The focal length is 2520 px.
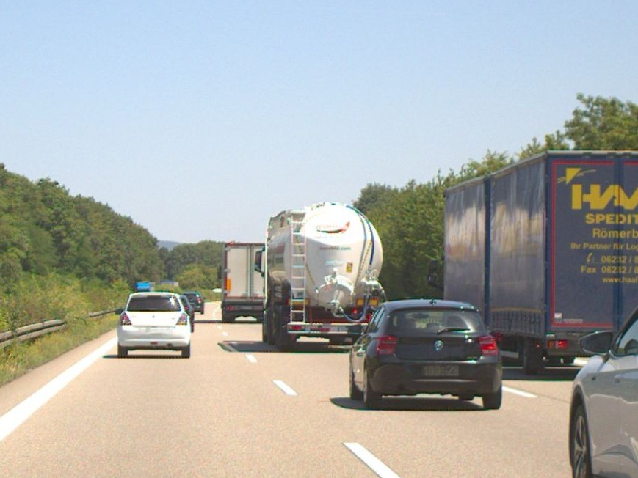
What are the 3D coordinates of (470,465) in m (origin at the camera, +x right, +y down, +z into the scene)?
(1.32, 1.98, 22.07)

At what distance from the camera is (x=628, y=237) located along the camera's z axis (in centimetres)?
4298

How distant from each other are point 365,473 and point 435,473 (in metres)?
0.59

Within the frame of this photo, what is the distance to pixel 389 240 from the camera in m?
62.8

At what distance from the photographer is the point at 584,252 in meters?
43.1

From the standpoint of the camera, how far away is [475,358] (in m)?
31.2

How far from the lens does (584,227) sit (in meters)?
43.1

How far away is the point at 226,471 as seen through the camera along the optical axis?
21.1m

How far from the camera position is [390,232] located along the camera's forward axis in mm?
62771

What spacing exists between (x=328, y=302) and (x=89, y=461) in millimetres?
41059

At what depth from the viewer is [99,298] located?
3129 inches

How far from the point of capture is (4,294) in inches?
1685

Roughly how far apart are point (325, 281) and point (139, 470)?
138ft

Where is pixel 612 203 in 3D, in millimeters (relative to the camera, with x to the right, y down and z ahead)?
(4985, -600, 43039)

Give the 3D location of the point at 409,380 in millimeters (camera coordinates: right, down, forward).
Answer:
(1115, 1744, 31182)
